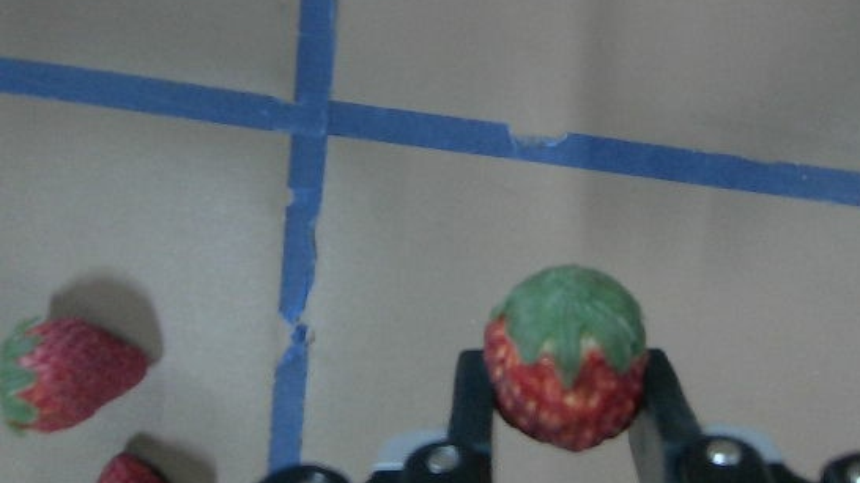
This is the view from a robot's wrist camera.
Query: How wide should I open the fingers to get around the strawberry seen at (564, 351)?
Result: 3.2 cm
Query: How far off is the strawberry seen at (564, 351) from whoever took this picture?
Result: 13.5 cm
